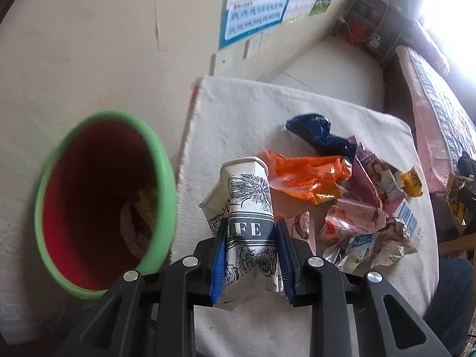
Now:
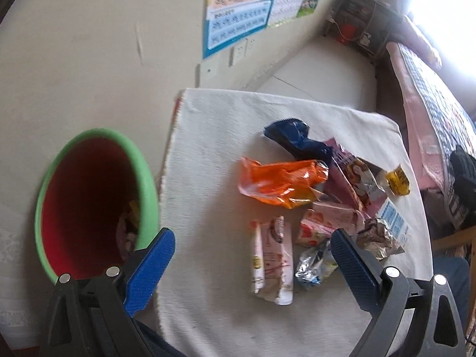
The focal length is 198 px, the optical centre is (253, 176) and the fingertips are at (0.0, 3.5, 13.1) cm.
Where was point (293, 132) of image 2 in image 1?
[316, 127]
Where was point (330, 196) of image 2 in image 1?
[350, 194]
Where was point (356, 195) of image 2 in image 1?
[377, 193]
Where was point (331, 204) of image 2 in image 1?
[353, 201]
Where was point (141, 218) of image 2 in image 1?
[158, 207]
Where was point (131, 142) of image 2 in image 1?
[149, 126]
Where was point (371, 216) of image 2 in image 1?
[389, 215]
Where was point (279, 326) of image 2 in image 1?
[298, 325]
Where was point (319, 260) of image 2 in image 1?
[342, 257]
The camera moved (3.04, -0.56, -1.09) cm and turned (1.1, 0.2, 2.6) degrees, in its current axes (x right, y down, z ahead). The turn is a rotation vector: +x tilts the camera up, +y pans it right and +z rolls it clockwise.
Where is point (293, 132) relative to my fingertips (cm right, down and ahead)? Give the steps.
Match in image 1: (316, 127)
Lens distortion: too large to triangulate
Depth by eye ≈ 29.9 cm
Right of the camera ≈ 6.2 cm
Down from the camera ≈ -6.8 cm
From the fingertips = (right, down, depth) − fingertips = (6.2, -6.8, 29.9) − (0.0, 3.5, 13.1) = (6.2, -10.3, 16.8) cm
Would closing now pinch that exact spot? no
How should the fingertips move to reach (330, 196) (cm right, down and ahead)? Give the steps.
Match in image 1: (350, 194)
Lens distortion: too large to triangulate
Depth by eye ≈ 26.4 cm
Right of the camera ≈ 10.8 cm
Down from the camera ≈ 2.9 cm
From the fingertips = (right, down, depth) − fingertips = (10.8, 2.9, 26.4) − (0.0, 3.5, 13.1) = (10.8, -0.6, 13.3) cm
Would closing now pinch that exact spot? no
